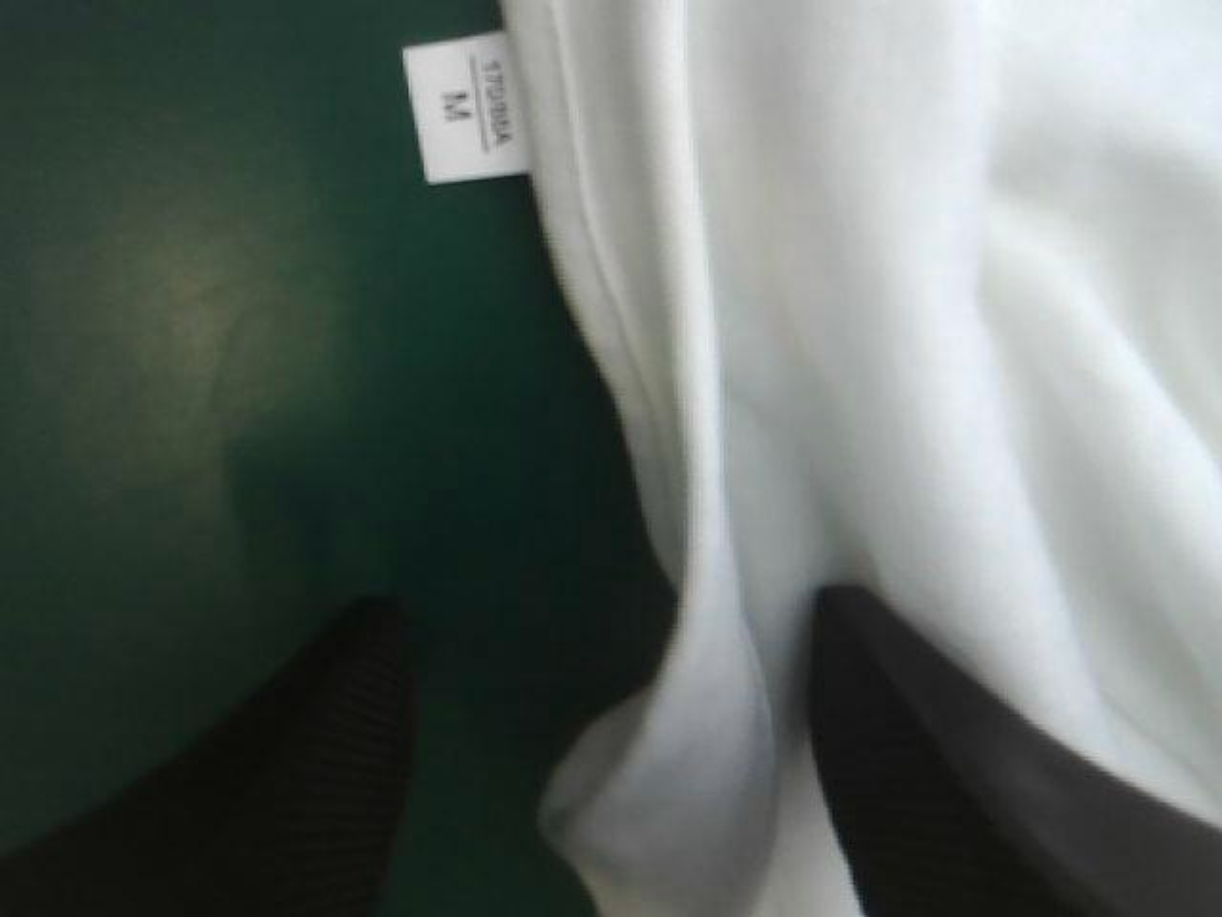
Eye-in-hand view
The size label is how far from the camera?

107 mm

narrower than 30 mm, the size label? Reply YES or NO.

YES

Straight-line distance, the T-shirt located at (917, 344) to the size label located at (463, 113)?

57 mm

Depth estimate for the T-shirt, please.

106 mm

